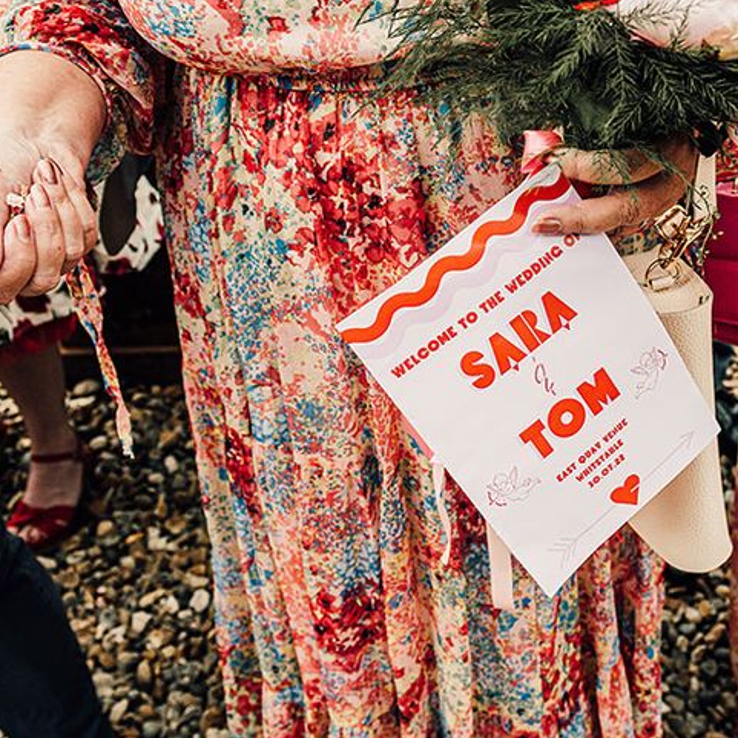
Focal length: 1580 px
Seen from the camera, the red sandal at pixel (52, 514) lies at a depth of 1.8 m.
